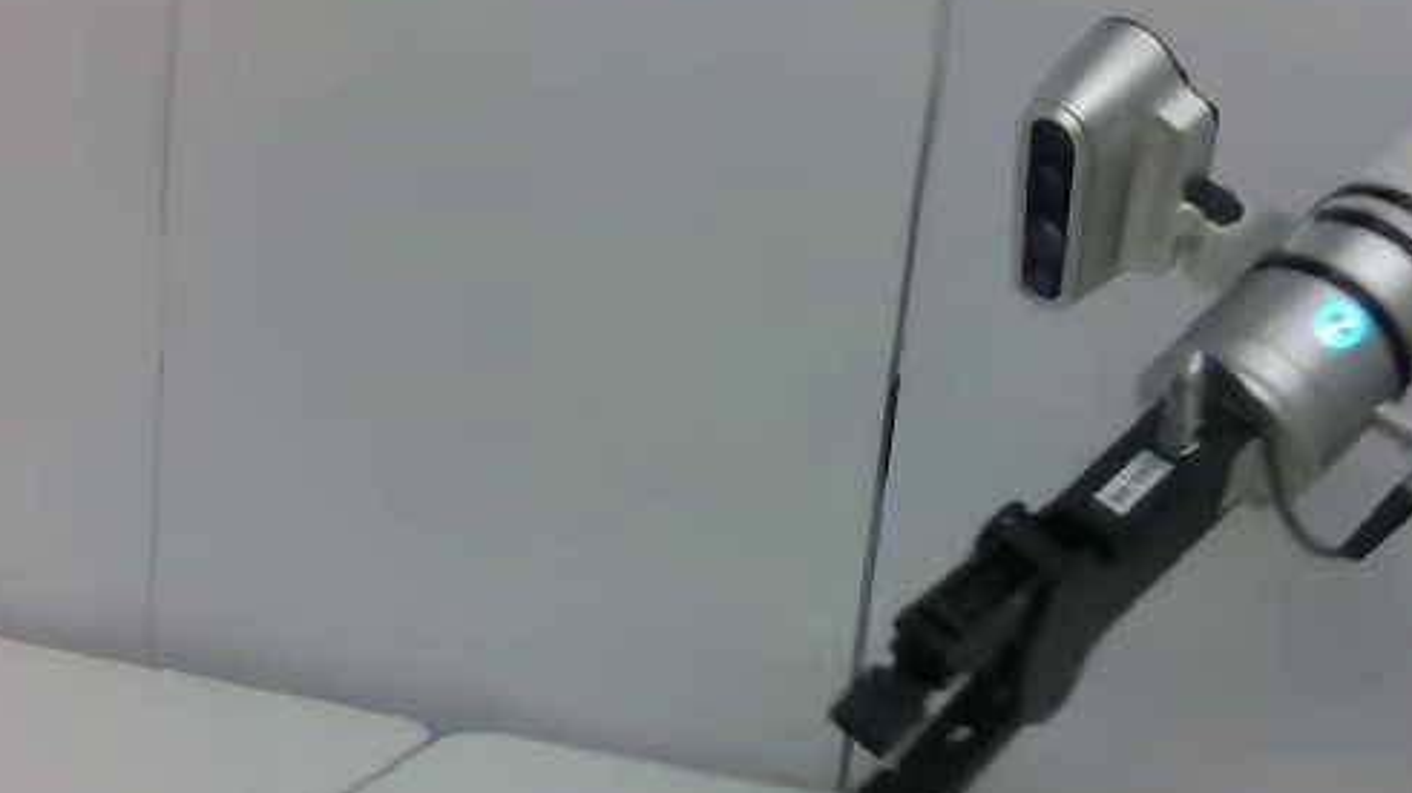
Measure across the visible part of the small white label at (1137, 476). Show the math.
Real size ≈ 2.4 cm
Opposite edges: (1107, 507), (1158, 457)
Size in pixels = √((1158 - 1107)² + (507 - 457)²) = 71 px
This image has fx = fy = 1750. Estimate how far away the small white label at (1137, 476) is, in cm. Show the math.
Distance = focal length × real size / size in pixels = 1750 × 2.4 / 71 = 59.2 cm
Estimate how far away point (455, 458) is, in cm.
88.9
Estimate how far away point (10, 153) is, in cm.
93.3
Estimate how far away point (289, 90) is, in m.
0.881
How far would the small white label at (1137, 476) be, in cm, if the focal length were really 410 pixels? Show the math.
Distance = focal length × real size / size in pixels = 410 × 2.4 / 71 = 13.9 cm
